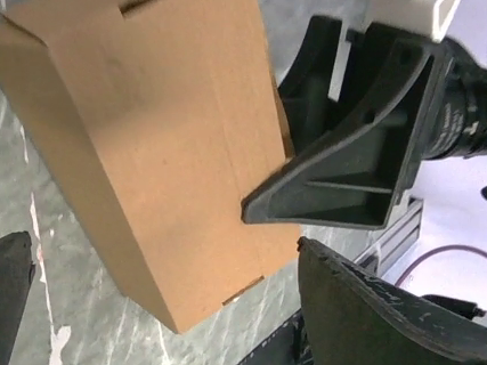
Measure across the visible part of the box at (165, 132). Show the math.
Real size ≈ 11.5 cm
Endpoints: (62, 189), (270, 74)
Apparent size = √((270 - 62)² + (189 - 74)²) = 238 px
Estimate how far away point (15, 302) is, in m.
0.135
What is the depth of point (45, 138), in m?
0.224
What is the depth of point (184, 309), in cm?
26.9
